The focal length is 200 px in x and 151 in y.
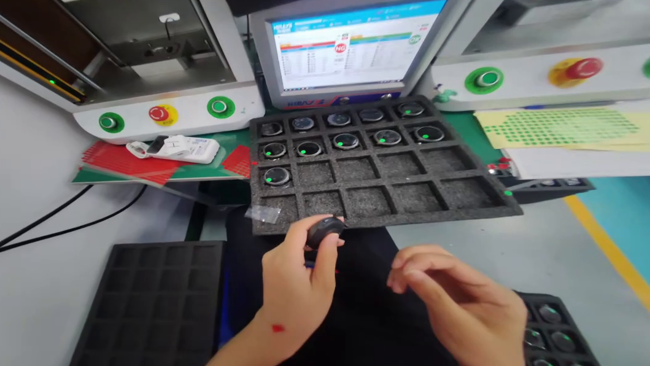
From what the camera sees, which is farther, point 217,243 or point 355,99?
point 217,243

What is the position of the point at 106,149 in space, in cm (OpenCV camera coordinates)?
(-51.1, -10.2, 35.8)

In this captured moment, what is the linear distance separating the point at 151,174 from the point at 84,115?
0.223m

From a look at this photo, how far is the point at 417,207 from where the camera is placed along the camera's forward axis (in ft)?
1.074

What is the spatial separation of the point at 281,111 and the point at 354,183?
268 millimetres

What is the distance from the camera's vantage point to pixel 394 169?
35.6 cm

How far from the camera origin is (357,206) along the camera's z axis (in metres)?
0.323

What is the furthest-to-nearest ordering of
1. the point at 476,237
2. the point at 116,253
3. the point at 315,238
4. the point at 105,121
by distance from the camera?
the point at 476,237 > the point at 116,253 > the point at 105,121 > the point at 315,238

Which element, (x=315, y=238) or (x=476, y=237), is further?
(x=476, y=237)

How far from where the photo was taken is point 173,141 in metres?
0.324

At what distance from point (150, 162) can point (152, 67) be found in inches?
10.61

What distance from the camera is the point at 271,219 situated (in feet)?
0.964

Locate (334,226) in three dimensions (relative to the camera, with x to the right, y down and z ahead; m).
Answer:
(0.008, 0.054, 0.194)

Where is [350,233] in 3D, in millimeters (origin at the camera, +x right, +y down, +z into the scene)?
(40, 113, 362)

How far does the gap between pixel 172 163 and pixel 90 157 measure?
232 mm

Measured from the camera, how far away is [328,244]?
0.183 meters

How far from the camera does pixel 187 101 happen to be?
0.341 metres

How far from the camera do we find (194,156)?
340 millimetres

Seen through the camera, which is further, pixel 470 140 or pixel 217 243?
pixel 217 243

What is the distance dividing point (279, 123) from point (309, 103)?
0.084 m

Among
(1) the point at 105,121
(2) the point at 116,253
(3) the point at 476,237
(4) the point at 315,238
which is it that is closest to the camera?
(4) the point at 315,238

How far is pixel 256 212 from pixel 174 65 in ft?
1.439

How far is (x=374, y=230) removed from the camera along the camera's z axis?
1.330ft
